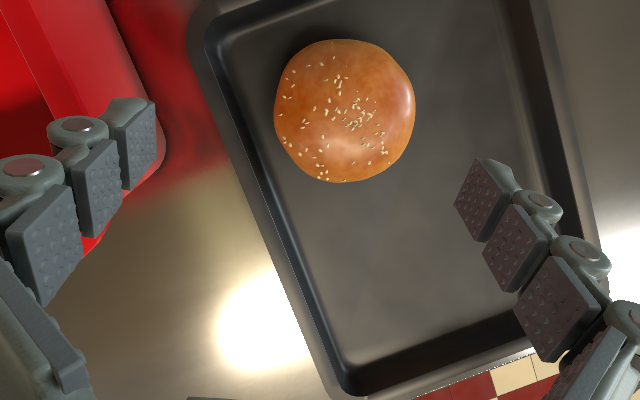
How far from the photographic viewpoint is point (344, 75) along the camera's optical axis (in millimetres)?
266

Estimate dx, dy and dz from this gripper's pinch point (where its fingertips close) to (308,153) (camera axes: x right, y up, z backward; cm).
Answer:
(-0.7, 1.7, -13.3)

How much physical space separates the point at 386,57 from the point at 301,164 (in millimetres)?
95

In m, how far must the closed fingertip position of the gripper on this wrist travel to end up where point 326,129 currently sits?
0.128

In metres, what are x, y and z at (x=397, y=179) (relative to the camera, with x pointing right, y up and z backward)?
(0.066, 0.017, -0.337)

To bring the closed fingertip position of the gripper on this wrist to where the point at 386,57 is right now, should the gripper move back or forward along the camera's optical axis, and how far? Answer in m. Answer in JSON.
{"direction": "forward", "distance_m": 0.126}

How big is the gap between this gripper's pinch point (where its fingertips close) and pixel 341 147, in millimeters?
132

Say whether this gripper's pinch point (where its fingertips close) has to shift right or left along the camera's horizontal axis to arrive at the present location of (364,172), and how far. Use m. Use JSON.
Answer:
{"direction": "right", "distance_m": 0.034}

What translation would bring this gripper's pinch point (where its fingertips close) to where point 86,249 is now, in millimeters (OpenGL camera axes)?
(-94, -36, -12)

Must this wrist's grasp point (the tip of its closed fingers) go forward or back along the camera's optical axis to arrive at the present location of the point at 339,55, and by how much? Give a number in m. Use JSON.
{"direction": "forward", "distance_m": 0.119}

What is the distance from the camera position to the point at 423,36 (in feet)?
1.038

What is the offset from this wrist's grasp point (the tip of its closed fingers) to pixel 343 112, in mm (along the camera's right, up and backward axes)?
(17, 43, -120)

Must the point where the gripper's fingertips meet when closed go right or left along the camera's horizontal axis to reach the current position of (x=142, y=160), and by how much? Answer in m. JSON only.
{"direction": "left", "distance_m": 0.058}

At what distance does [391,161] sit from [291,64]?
0.328 feet

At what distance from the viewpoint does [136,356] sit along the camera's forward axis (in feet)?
1.155

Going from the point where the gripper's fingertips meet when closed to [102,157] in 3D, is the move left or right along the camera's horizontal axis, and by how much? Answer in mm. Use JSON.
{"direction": "left", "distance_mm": 56}

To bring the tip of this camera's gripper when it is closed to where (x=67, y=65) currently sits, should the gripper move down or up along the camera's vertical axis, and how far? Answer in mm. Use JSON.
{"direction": "up", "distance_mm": 43}

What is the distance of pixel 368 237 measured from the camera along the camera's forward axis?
13.56 inches

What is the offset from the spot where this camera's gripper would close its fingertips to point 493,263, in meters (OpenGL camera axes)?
(0.057, -0.037, 0.020)

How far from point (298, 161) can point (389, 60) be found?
9.5 cm
